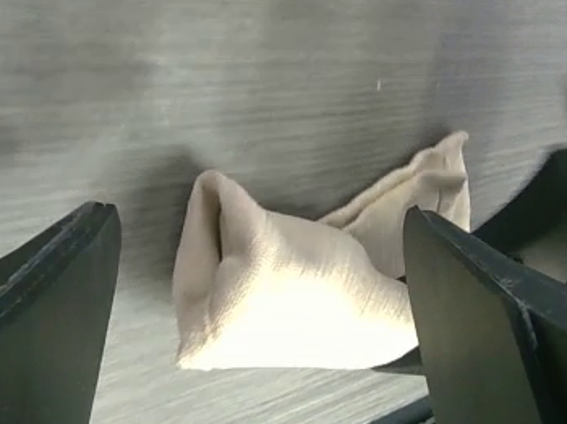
Measured at the fingertips, my distance to the beige napkin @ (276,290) is 1.6 in.
